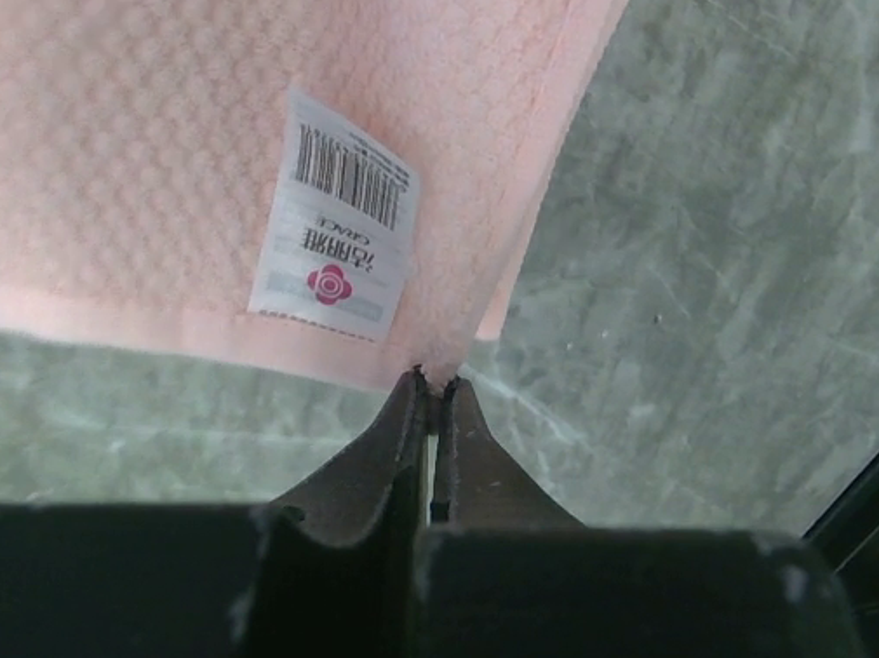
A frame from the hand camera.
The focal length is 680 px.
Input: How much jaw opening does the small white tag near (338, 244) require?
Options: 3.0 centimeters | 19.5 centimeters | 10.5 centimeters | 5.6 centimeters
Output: 3.0 centimeters
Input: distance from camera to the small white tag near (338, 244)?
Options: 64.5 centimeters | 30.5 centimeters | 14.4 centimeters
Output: 14.4 centimeters
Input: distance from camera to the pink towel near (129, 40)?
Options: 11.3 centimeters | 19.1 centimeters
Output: 11.3 centimeters
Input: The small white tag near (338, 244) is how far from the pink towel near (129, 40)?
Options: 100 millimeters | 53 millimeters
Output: 53 millimeters
